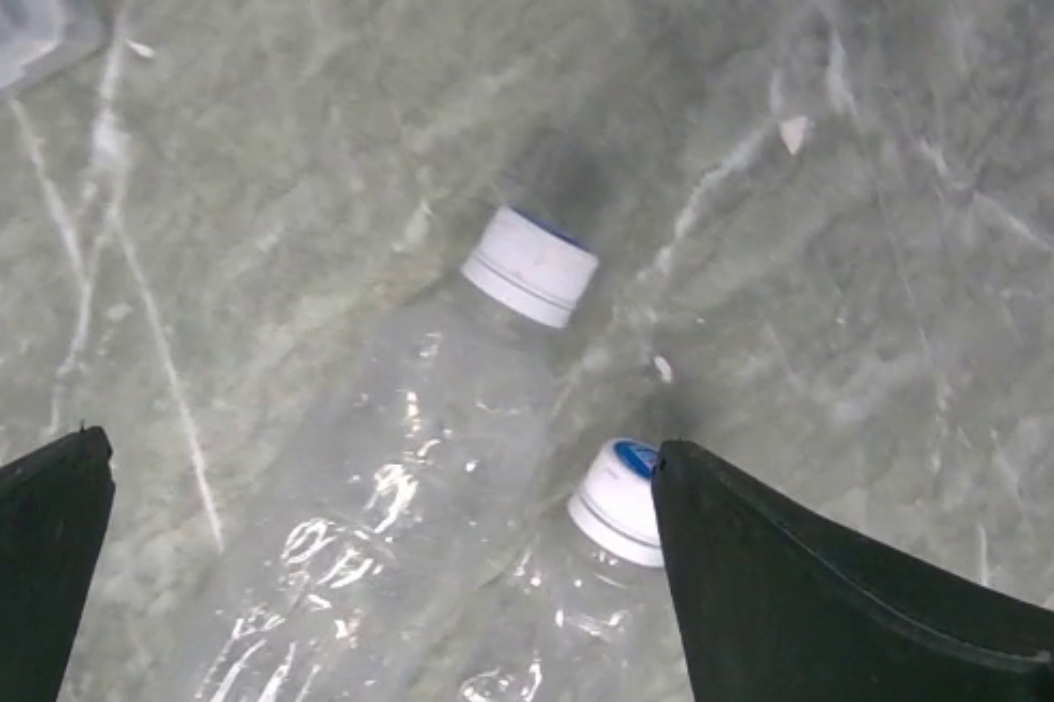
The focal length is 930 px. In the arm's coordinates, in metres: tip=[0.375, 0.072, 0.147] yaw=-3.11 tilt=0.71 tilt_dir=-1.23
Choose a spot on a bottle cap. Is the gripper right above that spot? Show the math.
Bottle cap: pixel (525, 266)
Spot straight below the gripper: (513, 310)
Offset right in the image ≈ 0.010 m
Offset up in the image ≈ 0.018 m
Image right, in the arm's axes = (cos(yaw), sin(yaw)) = (cos(-3.11), sin(-3.11)) = (-1.000, -0.032)
Image up, in the arm's axes = (-sin(yaw), cos(yaw)) = (0.032, -1.000)
Move = offset right · image right + offset up · image up = 0.010 · (-1.000, -0.032) + 0.018 · (0.032, -1.000) = (-0.009, -0.018) m
Target = tip + move = (0.375, 0.072) + (-0.009, -0.018) = (0.366, 0.054) m
Distance to move = √((-0.009)² + (-0.018)²) = 0.02012 m
Lined up (within 0.02 m)? 0.02012 ≥ 0.02, so no
